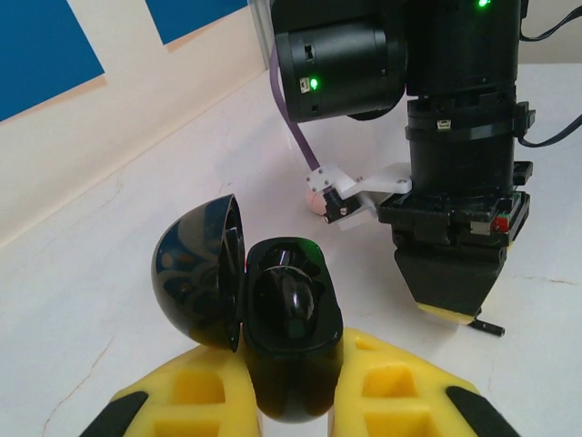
(1) How long would a straight line from the glossy black charging case seen at x=291, y=300 to the black stem seen at x=488, y=328 be? A rough figure will do.
Solution: About 0.23 m apart.
(2) which one is more distant the glossy black charging case seen at x=291, y=300 or pixel x=85, y=299
Solution: Pixel x=85, y=299 sits farther back.
(3) i need the depth for pixel x=132, y=146
A rough figure will do.
Solution: About 0.62 m.
(4) between the black stem seen at x=488, y=328 and pixel x=436, y=386 which is further from camera
Solution: Farther: the black stem seen at x=488, y=328
(5) Tell me which of pixel x=274, y=223 and pixel x=420, y=303 sits nearer to the lens.
Solution: Looks like pixel x=420, y=303.
(6) What depth would a depth sensor at the camera report for pixel x=322, y=72? A rough figure will do.
Solution: Around 0.17 m.
